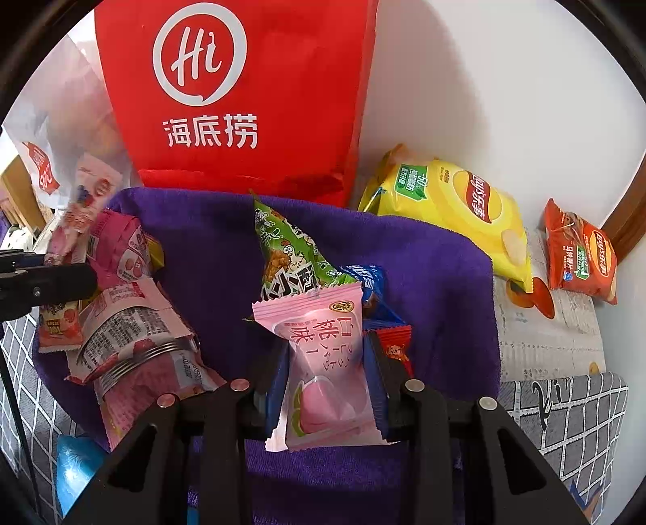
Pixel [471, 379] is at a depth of 12 cm.
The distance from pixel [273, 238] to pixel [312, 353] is 7 cm.
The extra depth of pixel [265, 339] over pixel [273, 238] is 2 cm.
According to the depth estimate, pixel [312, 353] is 10 cm from the camera.
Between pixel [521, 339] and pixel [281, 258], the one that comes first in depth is pixel [281, 258].
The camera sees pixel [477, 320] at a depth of 14 cm.
